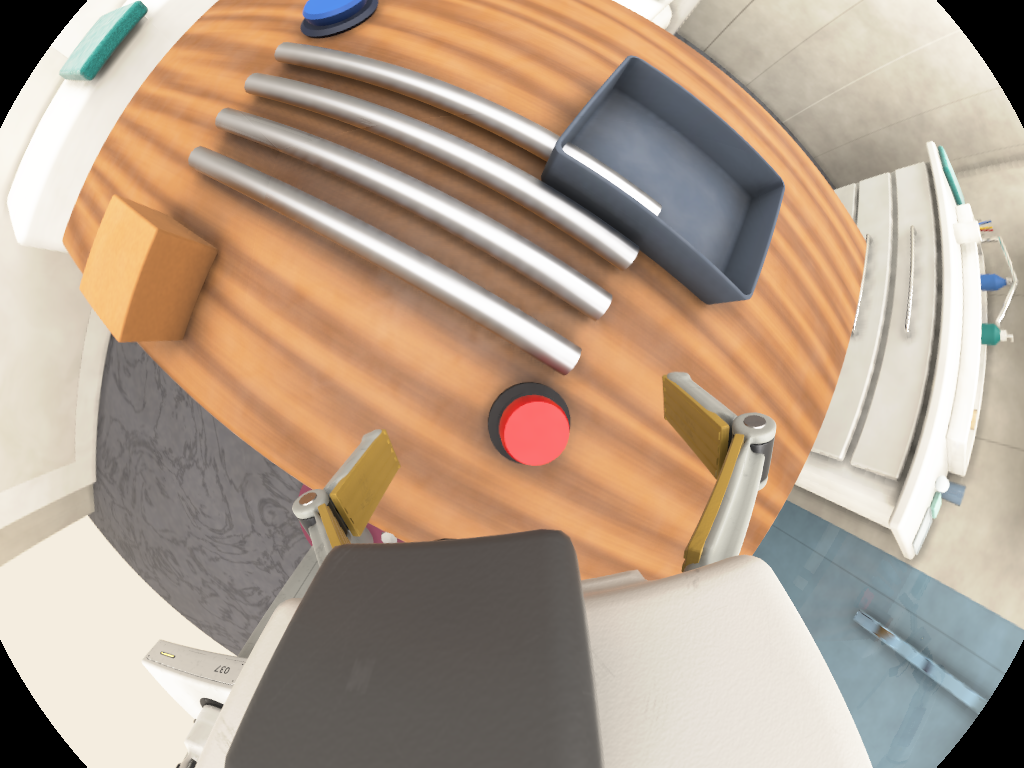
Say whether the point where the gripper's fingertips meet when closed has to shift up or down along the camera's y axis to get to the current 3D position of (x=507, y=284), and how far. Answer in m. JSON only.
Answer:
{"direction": "up", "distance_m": 0.100}

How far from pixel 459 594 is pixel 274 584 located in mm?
1718

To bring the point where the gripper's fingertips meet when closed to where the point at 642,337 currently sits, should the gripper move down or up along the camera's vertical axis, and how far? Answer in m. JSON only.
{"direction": "up", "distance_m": 0.062}

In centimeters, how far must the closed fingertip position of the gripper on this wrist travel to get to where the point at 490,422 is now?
10.2

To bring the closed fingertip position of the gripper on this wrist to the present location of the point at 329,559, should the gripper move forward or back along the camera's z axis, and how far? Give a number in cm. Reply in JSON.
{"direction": "back", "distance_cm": 13.7}

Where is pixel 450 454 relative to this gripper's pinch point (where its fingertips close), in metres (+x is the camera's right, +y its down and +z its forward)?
(-0.057, 0.038, 0.108)

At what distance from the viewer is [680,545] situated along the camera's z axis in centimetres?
32.2

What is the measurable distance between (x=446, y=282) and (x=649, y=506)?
27.7cm

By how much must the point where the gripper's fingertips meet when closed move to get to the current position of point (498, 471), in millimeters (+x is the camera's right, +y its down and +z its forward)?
(-17, 54, 115)

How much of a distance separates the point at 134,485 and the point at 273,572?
96.3 centimetres

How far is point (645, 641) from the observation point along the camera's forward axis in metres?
0.035

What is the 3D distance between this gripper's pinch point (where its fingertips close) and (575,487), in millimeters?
153

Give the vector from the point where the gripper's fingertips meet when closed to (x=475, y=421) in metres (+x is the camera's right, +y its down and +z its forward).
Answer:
(-0.036, 0.010, 0.108)

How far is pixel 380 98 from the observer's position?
9.17 inches

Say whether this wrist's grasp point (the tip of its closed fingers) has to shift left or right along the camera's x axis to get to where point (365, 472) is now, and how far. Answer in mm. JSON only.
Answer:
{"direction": "left", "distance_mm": 74}

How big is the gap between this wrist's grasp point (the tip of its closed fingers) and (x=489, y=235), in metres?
0.145

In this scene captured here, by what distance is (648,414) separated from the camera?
0.297 m

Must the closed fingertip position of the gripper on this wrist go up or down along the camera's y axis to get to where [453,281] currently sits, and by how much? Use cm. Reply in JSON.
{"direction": "up", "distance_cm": 9.3}

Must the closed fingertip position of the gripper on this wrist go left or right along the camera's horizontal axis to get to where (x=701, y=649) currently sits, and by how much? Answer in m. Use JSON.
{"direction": "right", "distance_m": 0.019}

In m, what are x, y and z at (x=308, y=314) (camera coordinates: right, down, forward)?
(-0.171, -0.059, 0.252)
